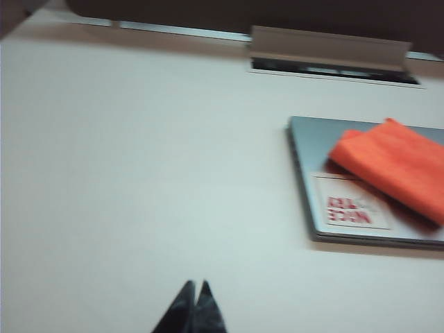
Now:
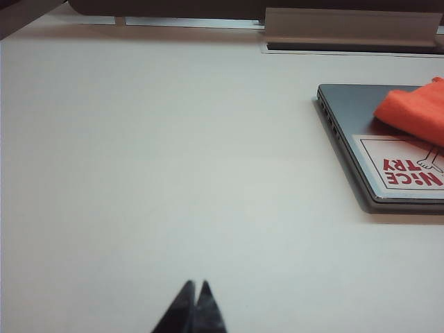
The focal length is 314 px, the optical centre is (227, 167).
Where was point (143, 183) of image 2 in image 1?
[137, 207]
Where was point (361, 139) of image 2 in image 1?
[315, 176]
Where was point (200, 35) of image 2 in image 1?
[190, 45]
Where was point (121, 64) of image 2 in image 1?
[117, 78]
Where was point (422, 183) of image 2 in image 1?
[354, 221]
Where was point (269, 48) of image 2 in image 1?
[253, 65]
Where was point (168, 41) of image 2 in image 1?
[160, 51]
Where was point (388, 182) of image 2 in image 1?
[328, 218]
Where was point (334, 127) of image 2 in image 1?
[297, 161]
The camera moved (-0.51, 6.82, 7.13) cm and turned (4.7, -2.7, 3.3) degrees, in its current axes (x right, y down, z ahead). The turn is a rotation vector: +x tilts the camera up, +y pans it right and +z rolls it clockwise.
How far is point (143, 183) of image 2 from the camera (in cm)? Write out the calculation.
Same point in image 1: (137, 207)
Lens distortion: small
With the camera's turn undone = (137, 207) rotated by (-4.7, 2.7, -3.3) degrees = (155, 238)
Shift in y = 238 - 183 = 55 px
Pixels from centre = 238 - 167 = 71 px
Depth = (focal length · move down - pixels from centre · move ahead) / shift = (314 · 6.82 - 71 · 7.13) / 55 = (2141.48 - 506.23) / 55 = 1635.25 / 55 = 29.7 cm
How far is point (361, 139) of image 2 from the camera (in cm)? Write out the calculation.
Same point in image 1: (315, 176)
Lens distortion: small
With the camera's turn undone = (315, 176) rotated by (-4.7, 2.7, -3.3) degrees = (333, 197)
Shift in y = 197 - 139 = 58 px
Pixels from centre = 197 - 167 = 30 px
Depth = (focal length · move down - pixels from centre · move ahead) / shift = (314 · 6.82 - 30 · 7.13) / 58 = (2141.48 - 213.9) / 58 = 1927.58 / 58 = 33.2 cm
